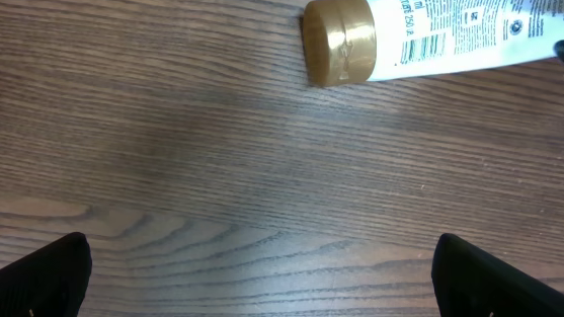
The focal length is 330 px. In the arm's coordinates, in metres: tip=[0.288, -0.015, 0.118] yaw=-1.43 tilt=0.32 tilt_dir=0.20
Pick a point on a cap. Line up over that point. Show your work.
Cap: pixel (339, 37)
Spot straight below the gripper: (259, 159)
Gap right in the picture ≈ 0.040 m
Gap up in the picture ≈ 0.072 m
Picture right, in the arm's axes = (cos(yaw), sin(yaw)) = (cos(-1.43), sin(-1.43)) = (0.140, -0.990)
Picture up, in the arm's axes = (-sin(yaw), cos(yaw)) = (0.990, 0.140)
Move = gap right · picture right + gap up · picture up = 0.040 · (0.140, -0.990) + 0.072 · (0.990, 0.140) = (0.077, -0.030) m
Goal = tip + move = (0.288, -0.015) + (0.077, -0.030) = (0.365, -0.045) m
Length of the move = √(0.077² + (-0.030)²) = 0.083 m
Lined up to begin with (within 0.02 m)? 0.083 ≥ 0.02, so no
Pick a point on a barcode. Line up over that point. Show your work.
Barcode: pixel (422, 49)
Spot straight below the gripper: (259, 159)
Gap right in the picture ≈ 0.085 m
Gap up in the picture ≈ 0.069 m
Picture right, in the arm's axes = (cos(yaw), sin(yaw)) = (cos(-1.43), sin(-1.43)) = (0.140, -0.990)
Picture up, in the arm's axes = (-sin(yaw), cos(yaw)) = (0.990, 0.140)
Move = gap right · picture right + gap up · picture up = 0.085 · (0.140, -0.990) + 0.069 · (0.990, 0.140) = (0.080, -0.074) m
Goal = tip + move = (0.288, -0.015) + (0.080, -0.074) = (0.368, -0.089) m
Length of the move = √(0.080² + (-0.074)²) = 0.109 m
Lined up to begin with (within 0.02 m)? 0.109 ≥ 0.02, so no
